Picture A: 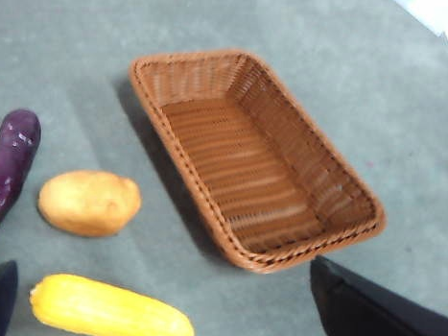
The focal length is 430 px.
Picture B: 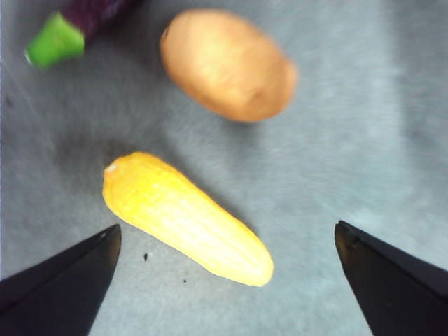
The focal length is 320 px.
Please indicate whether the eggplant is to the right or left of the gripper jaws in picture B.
left
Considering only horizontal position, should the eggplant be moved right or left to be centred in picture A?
right
